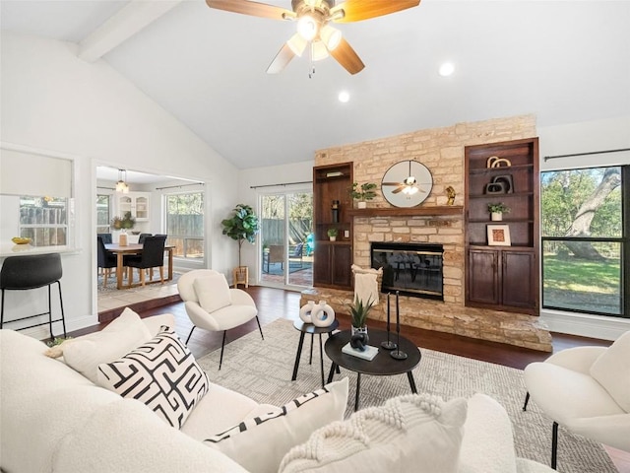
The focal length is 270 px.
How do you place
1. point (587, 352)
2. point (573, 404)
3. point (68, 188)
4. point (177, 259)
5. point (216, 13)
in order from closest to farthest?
point (573, 404), point (587, 352), point (216, 13), point (68, 188), point (177, 259)

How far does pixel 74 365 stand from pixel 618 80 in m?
4.88

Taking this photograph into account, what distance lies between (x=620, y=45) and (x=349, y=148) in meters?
3.02

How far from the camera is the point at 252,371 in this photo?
2.45 metres

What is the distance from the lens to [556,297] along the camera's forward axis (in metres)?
3.43

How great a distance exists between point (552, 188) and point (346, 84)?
9.74 feet

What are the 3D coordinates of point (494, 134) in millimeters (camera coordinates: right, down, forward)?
(2321, -1316, 3449)

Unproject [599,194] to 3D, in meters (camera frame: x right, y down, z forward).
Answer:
(3.41, -0.50, 3.19)

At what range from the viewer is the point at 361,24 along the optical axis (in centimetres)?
262

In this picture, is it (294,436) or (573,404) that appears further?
(573,404)

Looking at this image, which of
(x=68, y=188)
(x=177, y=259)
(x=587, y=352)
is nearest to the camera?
(x=587, y=352)

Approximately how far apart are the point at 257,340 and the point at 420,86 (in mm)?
3576

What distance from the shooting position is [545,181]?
136 inches

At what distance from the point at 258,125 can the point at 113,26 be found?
2036 millimetres

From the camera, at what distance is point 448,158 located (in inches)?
146

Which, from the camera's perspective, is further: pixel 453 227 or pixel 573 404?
pixel 453 227

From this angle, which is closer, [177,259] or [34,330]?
[34,330]

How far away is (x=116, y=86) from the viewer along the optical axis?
3721 millimetres

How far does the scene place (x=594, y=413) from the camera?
1369 mm

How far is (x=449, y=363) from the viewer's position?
8.45ft

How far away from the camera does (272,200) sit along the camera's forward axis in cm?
584

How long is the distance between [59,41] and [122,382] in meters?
4.22

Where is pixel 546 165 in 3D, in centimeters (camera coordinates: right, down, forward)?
(291, -89, 335)
